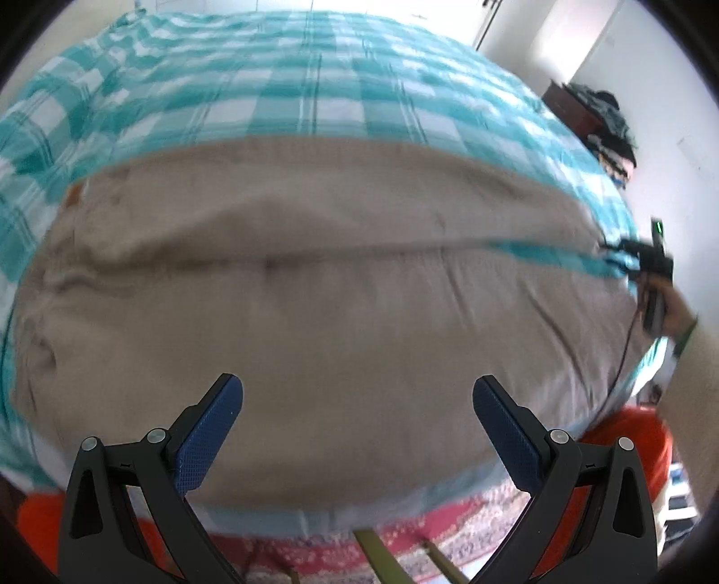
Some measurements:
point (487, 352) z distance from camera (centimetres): 23.0
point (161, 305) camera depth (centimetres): 20.1
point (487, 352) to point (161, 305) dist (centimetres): 29.6
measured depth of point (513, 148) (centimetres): 44.6
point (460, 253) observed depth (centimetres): 28.9
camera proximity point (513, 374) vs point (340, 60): point (513, 374)
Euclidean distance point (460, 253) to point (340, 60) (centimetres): 56.7
